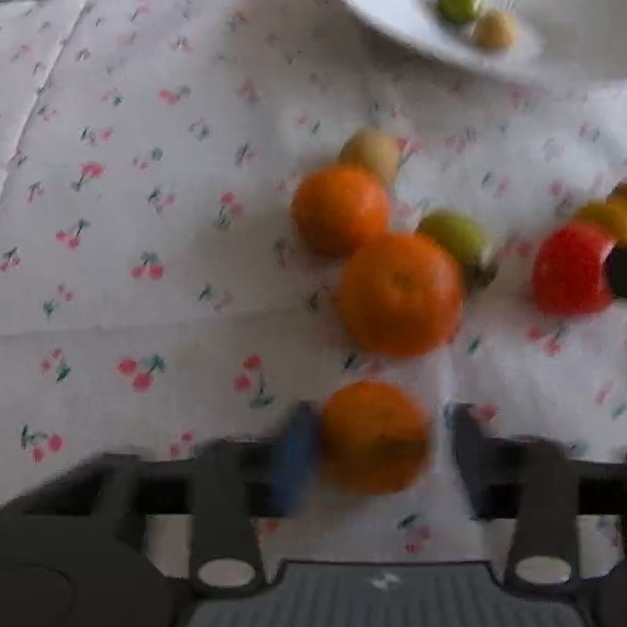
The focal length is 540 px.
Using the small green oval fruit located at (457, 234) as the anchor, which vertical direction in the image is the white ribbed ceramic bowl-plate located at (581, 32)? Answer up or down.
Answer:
up
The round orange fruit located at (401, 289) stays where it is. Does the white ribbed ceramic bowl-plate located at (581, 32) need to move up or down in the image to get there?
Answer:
down
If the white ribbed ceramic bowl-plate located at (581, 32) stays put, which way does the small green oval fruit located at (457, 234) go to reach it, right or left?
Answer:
right
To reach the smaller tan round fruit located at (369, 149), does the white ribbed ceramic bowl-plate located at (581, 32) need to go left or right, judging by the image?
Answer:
left
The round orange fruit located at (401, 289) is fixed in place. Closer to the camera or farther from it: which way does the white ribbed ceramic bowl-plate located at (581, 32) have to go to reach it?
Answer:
closer
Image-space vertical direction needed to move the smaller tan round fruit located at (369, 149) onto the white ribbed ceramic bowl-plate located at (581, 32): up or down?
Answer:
up
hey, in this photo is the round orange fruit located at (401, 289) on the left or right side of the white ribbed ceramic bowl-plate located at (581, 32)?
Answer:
left
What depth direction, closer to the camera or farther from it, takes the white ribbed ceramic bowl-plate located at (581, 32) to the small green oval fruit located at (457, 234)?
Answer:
closer
